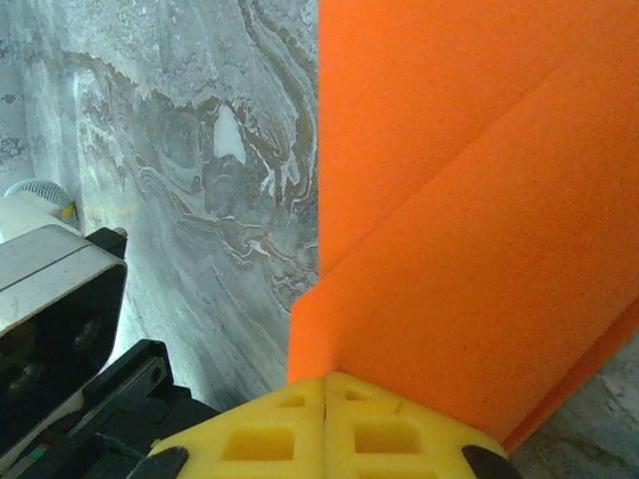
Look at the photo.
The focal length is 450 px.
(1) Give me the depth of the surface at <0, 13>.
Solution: Maybe 20.2 inches.
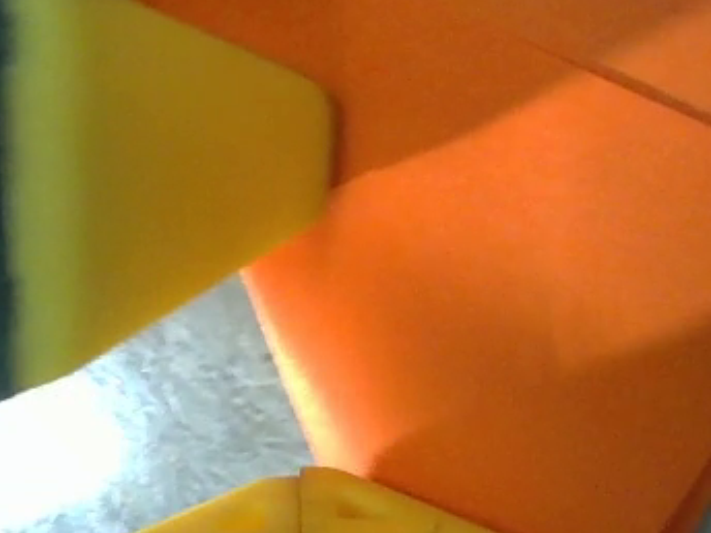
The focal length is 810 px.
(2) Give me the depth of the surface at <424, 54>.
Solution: Maybe 3.2 inches.
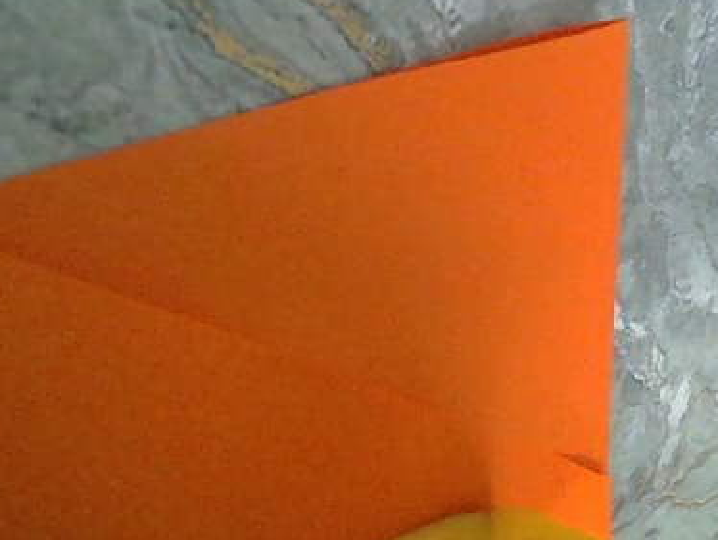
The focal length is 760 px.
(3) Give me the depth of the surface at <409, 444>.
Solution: Maybe 3.1 inches.
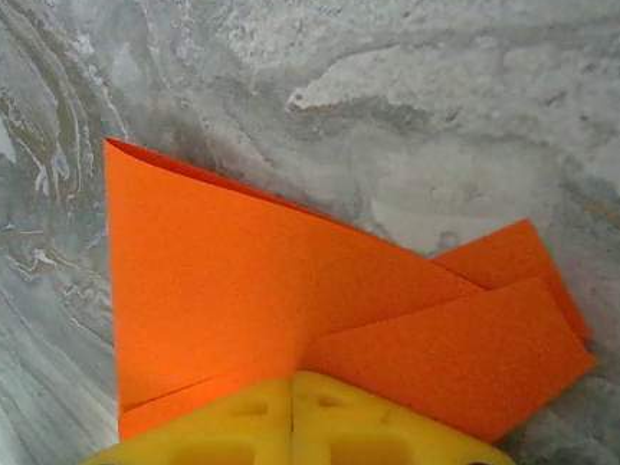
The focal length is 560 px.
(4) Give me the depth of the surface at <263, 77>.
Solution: Maybe 3.3 inches.
